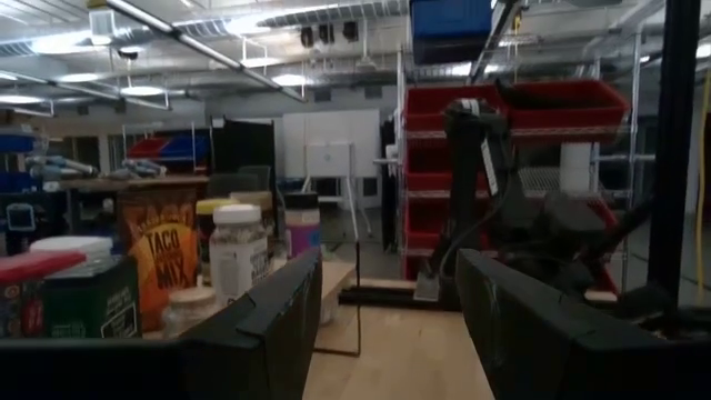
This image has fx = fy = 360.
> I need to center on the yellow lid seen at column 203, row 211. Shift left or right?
Left
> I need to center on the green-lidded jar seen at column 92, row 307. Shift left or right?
Left
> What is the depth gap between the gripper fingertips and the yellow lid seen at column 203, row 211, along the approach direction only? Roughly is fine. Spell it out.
Twenty-six centimetres
